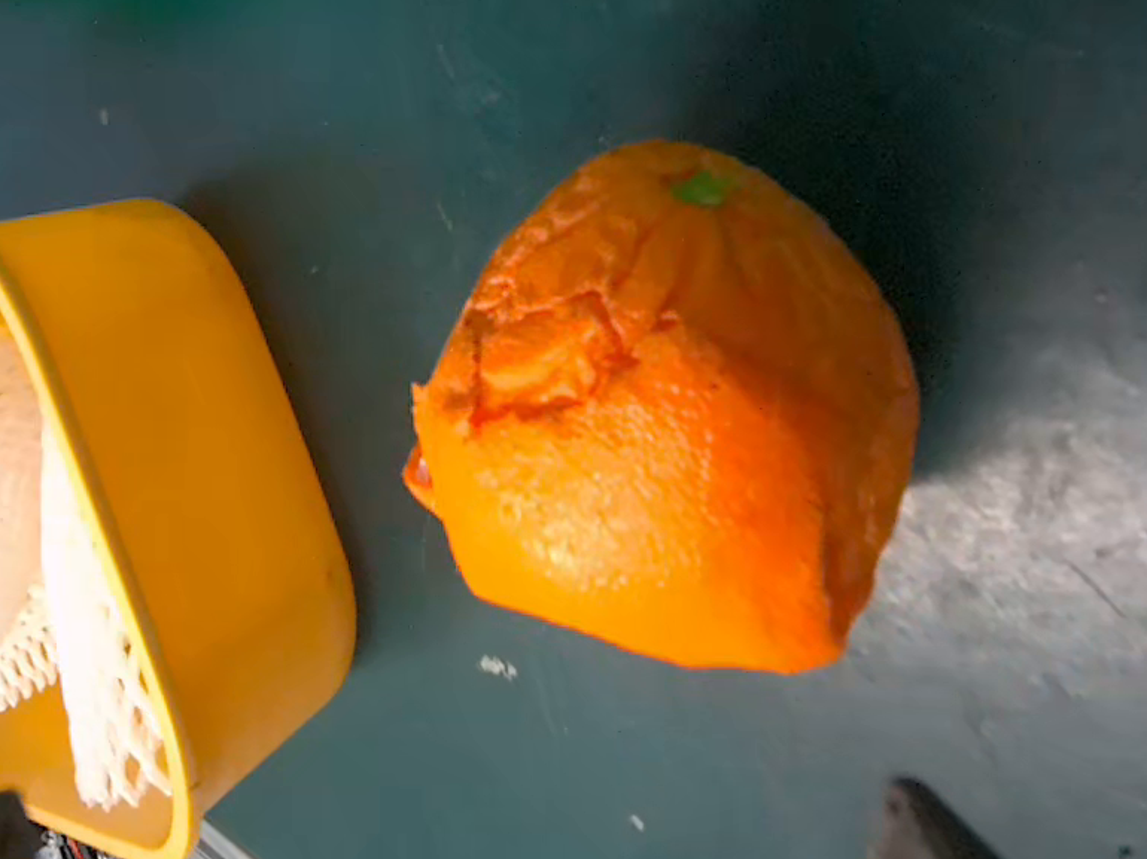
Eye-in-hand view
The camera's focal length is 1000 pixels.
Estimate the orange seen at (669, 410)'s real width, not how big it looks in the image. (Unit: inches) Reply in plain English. The orange seen at (669, 410) measures 2 in across.
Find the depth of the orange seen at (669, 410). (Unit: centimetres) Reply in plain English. The orange seen at (669, 410) is at a depth of 11 cm.
